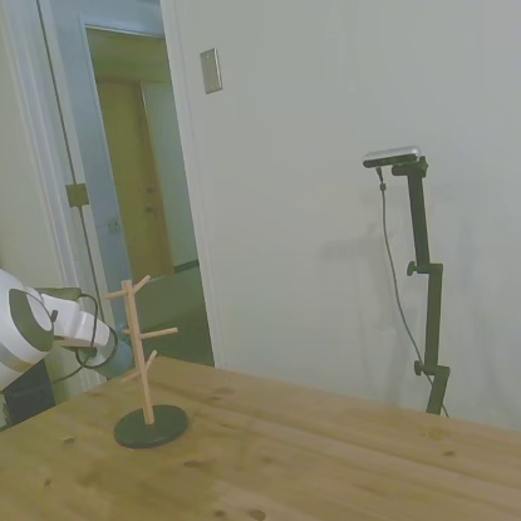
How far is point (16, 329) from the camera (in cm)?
68.2
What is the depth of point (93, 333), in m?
0.847
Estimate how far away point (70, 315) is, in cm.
81.3
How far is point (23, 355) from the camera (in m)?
0.694
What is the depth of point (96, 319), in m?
0.854
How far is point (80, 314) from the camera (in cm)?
83.7
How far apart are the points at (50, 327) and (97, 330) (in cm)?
12.5
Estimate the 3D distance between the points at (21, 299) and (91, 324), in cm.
14.9
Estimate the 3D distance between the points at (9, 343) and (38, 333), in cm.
3.9
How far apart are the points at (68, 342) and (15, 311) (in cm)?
19.8
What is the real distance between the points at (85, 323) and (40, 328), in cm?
13.3
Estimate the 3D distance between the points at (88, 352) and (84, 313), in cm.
15.6
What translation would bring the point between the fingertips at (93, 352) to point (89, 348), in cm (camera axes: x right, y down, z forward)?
0.1, -1.1, -3.1
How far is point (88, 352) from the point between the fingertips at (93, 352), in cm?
3.5
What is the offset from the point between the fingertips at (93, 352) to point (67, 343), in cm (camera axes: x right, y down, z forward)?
-1.5, -2.8, -11.4
